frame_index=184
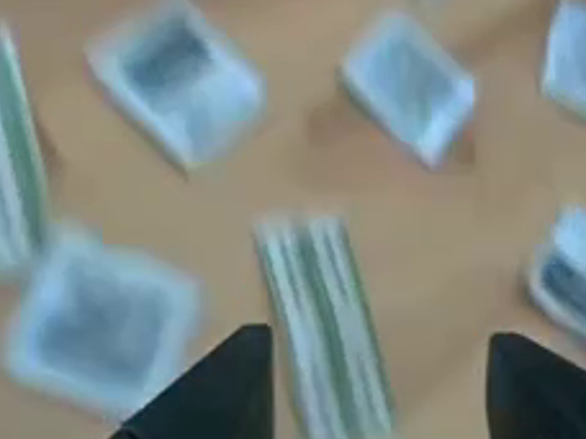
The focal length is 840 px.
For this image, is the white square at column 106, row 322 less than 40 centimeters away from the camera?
Yep.
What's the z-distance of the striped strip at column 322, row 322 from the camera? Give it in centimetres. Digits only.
29
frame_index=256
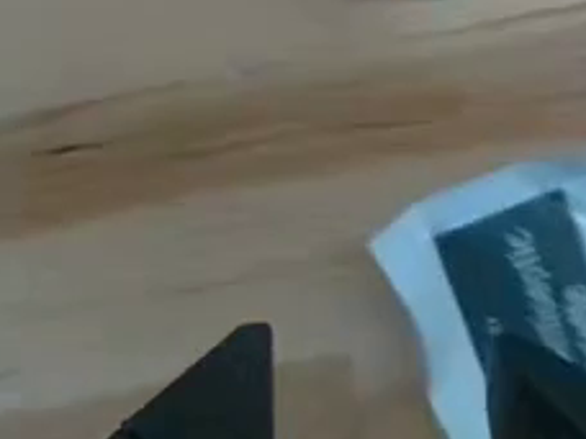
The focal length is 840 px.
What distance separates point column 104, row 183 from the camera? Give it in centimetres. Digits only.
12
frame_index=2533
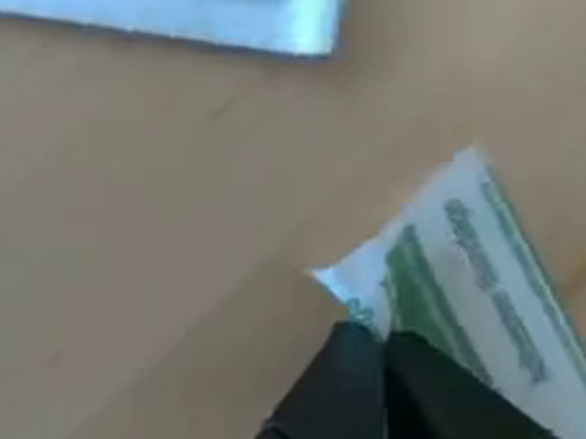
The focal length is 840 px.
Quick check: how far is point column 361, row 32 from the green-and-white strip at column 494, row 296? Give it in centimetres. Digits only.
4
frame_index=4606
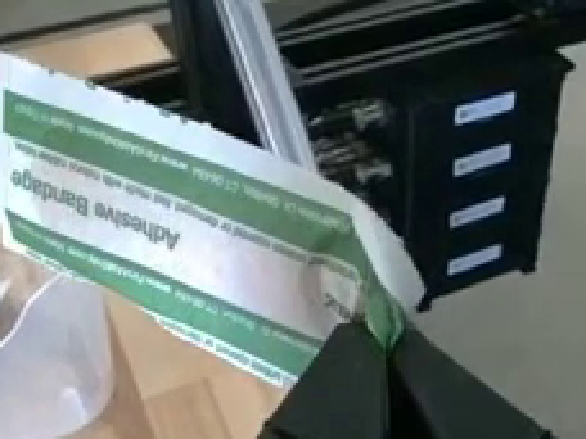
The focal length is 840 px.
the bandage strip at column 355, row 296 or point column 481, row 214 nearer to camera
bandage strip at column 355, row 296
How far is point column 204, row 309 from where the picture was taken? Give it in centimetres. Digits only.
12
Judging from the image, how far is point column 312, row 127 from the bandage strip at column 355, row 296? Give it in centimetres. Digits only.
42
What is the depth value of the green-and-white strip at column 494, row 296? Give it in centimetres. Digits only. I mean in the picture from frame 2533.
11
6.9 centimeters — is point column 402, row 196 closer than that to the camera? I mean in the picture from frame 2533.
Nope.
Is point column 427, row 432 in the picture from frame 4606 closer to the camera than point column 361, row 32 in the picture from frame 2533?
Yep.
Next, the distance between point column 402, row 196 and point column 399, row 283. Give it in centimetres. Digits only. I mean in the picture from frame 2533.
1
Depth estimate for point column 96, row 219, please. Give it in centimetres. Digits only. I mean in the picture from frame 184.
28
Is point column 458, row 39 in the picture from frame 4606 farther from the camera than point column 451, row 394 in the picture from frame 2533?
Yep.
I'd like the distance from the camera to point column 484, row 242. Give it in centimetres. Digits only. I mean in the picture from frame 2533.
11
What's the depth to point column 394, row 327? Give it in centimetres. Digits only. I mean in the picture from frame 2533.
11
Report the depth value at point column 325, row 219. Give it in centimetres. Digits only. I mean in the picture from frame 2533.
10
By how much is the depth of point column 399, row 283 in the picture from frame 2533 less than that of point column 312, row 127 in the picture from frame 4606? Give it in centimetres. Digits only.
41
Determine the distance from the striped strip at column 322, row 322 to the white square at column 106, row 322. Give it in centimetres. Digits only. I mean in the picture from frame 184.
7
